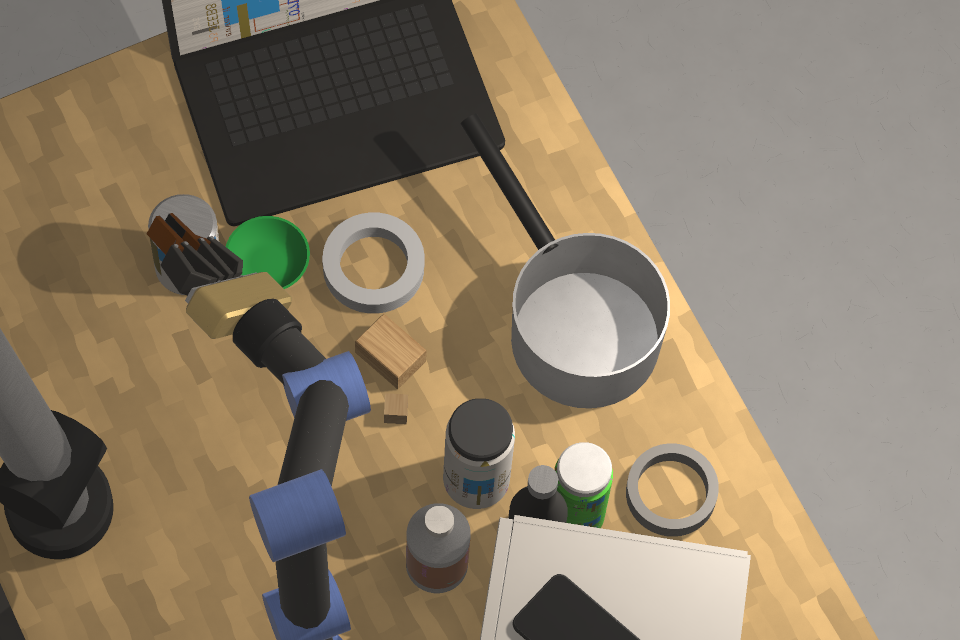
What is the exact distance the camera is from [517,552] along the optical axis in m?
2.820

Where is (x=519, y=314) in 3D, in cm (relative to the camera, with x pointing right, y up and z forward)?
(4.4, 0.6, 315.3)

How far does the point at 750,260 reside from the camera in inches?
163.40

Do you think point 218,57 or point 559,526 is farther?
point 218,57

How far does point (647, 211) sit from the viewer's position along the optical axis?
164.46 inches

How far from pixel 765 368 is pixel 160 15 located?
105.5 cm

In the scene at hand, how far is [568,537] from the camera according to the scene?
282.8 centimetres

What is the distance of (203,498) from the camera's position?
3.057 metres

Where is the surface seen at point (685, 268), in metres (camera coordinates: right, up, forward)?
(0.299, 0.075, 4.142)

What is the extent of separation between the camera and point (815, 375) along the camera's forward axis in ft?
13.383

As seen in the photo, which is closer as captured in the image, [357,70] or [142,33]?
[357,70]

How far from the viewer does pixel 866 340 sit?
410.4cm

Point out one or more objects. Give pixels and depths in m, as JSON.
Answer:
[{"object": "pot", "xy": [579, 303], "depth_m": 3.161}, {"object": "bottle", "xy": [437, 548], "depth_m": 2.925}]

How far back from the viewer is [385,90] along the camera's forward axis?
3.252m

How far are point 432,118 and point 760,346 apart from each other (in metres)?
1.006

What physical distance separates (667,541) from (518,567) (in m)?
0.151

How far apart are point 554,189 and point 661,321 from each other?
21.7 centimetres
